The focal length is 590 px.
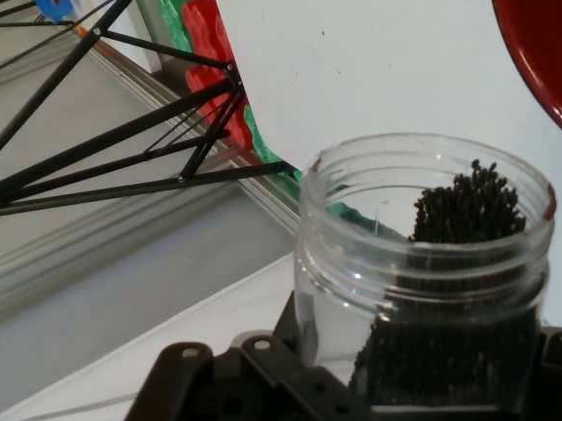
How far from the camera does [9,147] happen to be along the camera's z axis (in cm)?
175.1

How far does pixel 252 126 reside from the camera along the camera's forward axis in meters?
0.980

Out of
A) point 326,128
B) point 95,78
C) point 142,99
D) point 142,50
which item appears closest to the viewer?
point 326,128

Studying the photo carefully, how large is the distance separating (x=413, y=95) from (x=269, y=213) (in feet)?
1.912

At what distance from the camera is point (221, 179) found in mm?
795

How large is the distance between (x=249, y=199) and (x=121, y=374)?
1.341ft

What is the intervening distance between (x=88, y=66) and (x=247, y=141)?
4.572ft

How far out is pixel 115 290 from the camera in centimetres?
96.7

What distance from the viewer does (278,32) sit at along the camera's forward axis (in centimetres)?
59.0

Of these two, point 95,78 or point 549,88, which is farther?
point 95,78

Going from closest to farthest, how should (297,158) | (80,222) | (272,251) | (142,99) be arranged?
(297,158)
(272,251)
(80,222)
(142,99)

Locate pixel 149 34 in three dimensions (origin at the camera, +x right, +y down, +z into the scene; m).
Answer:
(-0.271, -0.363, 1.217)

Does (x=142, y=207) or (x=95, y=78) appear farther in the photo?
(x=95, y=78)

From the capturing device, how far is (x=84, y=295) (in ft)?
3.200

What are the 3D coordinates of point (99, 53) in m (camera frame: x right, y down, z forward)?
(-0.665, -0.575, 2.169)

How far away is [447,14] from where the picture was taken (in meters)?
0.360

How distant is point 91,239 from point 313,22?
2.194 ft

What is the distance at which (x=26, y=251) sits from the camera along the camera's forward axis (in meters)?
1.016

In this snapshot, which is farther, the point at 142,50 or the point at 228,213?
the point at 142,50

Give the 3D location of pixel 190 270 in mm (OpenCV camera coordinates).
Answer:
(-149, 99, 964)

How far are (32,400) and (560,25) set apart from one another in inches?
31.12

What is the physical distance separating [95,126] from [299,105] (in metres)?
1.234

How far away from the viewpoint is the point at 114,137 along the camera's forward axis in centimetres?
84.9
